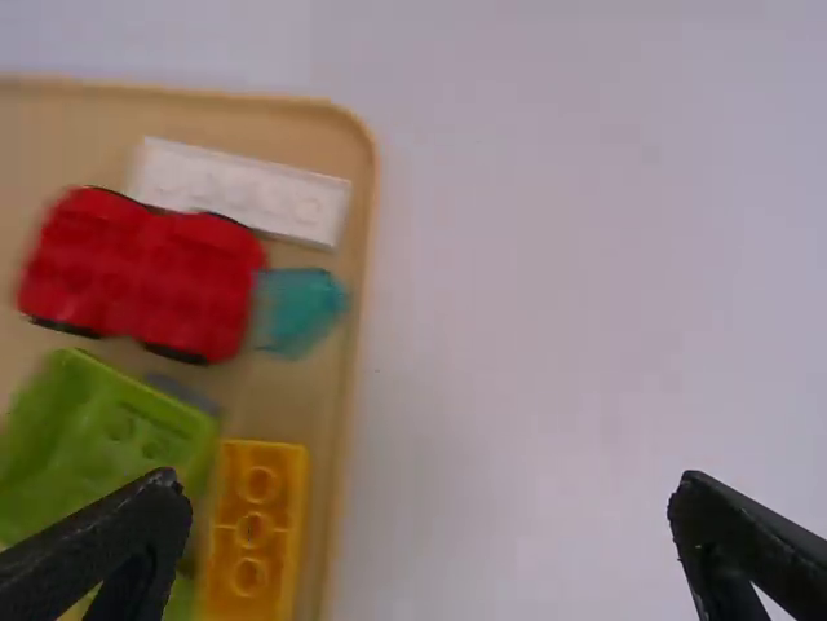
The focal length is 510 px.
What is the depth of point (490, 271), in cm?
23.6
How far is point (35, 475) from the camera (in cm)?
18.2
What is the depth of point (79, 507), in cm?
17.9
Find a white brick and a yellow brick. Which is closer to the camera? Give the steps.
White brick: at (240, 190), depth ≈ 22.3 cm
Yellow brick: at (255, 531), depth ≈ 18.6 cm
Compare the depths: 18.6 < 22.3
Answer: yellow brick
